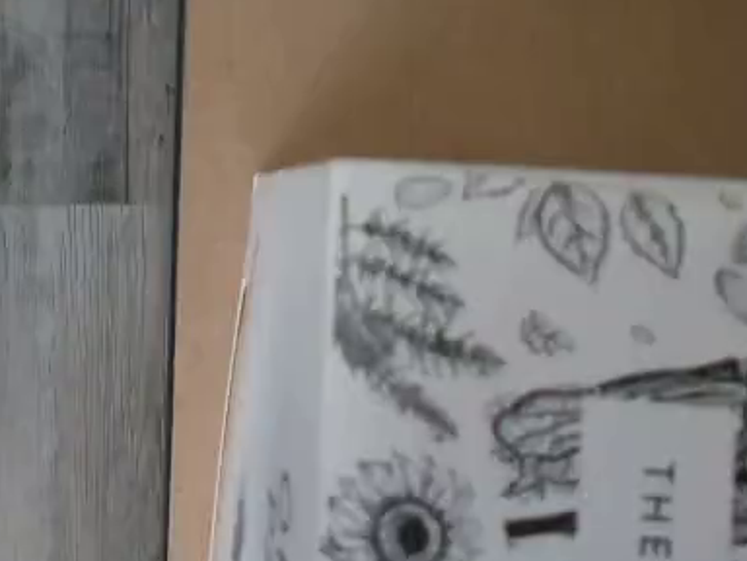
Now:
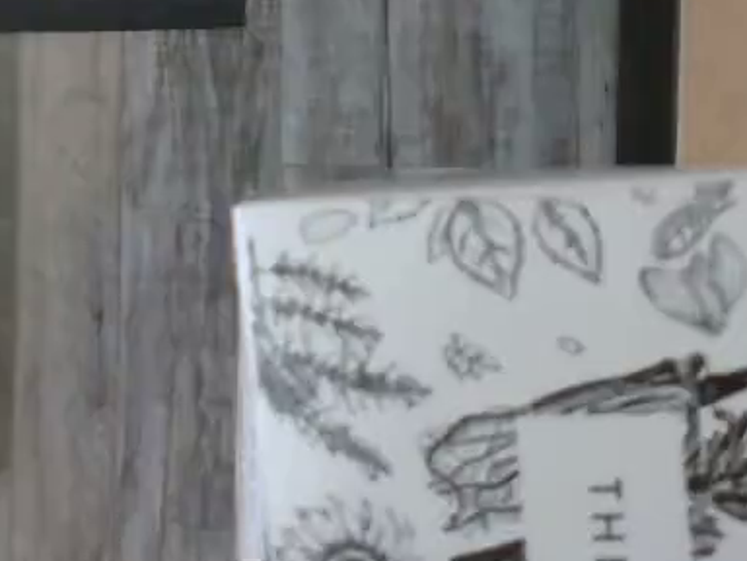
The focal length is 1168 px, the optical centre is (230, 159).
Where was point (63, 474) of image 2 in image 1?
out of view
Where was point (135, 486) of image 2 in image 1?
out of view
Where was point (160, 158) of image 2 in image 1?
out of view
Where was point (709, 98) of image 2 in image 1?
[224, 99]
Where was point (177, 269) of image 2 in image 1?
out of view
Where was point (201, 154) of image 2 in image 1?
out of view
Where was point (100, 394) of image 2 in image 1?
out of view
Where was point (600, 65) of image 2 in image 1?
[161, 55]
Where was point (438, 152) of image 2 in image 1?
out of view
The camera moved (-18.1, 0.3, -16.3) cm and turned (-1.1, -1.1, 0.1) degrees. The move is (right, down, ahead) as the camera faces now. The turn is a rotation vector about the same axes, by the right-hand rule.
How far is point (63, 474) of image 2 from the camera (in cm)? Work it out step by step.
In image 1: out of view, so can't triangulate
Depth by eye ≈ 52.6 cm
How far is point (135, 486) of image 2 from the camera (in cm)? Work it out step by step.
In image 1: out of view, so can't triangulate
Depth by eye ≈ 52.6 cm
